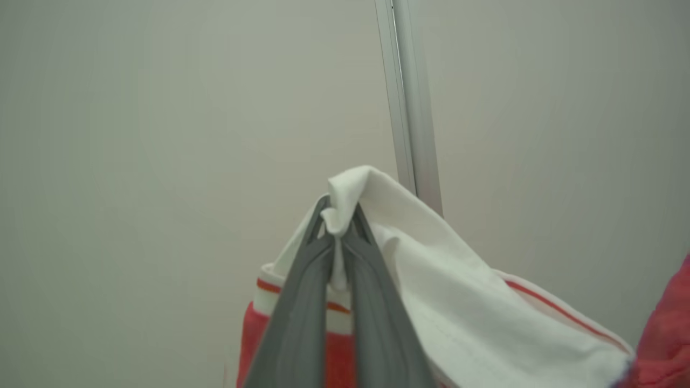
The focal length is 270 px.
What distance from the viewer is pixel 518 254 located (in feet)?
1.50

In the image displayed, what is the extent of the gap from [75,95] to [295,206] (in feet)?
1.00

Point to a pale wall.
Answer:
[135, 161]

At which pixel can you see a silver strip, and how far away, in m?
(412, 108), 0.415 m

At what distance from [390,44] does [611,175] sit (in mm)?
521

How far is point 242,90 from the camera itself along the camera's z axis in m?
0.35

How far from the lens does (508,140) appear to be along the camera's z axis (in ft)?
1.47

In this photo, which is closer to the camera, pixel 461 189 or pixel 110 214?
pixel 110 214

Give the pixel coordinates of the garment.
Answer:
(458, 312)

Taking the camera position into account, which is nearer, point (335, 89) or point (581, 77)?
point (335, 89)

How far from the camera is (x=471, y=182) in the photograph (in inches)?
17.14

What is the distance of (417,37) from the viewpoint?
41.0 centimetres

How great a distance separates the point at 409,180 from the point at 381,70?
0.575ft

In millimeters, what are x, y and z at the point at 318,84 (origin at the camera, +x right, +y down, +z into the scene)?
(-37, -150, 379)

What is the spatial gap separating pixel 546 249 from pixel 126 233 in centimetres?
66.6

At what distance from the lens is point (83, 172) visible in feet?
1.01

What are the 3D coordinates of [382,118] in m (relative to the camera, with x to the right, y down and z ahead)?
(0.059, -0.106, 0.401)

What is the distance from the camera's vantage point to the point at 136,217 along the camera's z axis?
322 mm

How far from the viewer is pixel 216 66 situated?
347mm
